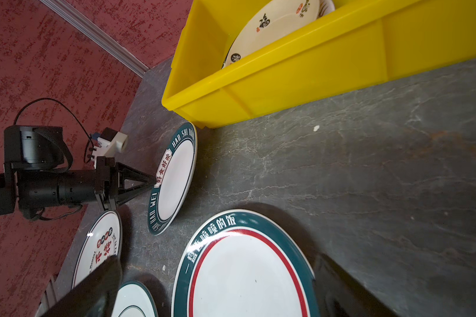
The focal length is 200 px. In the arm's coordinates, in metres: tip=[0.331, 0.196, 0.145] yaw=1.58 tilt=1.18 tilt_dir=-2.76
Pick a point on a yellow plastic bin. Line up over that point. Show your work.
Yellow plastic bin: pixel (396, 31)
Spot straight below the gripper: (305, 282)
Offset right in the picture ≈ 0.124 m
Offset up in the picture ≈ 0.150 m
Picture right, in the arm's axes = (cos(yaw), sin(yaw)) = (cos(1.58), sin(1.58)) = (-0.009, 1.000)
Picture up, in the arm's axes = (-sin(yaw), cos(yaw)) = (-1.000, -0.009)
Move = offset right × picture right + offset up × picture up = 0.124 × (-0.009, 1.000) + 0.150 × (-1.000, -0.009) = (-0.151, 0.123) m
Target = tip + move = (0.331, 0.196) + (-0.151, 0.123) = (0.180, 0.319) m
Length of the move = √((-0.151)² + 0.123²) = 0.195 m
Already lined up (within 0.02 m)? 0.195 ≥ 0.02, so no
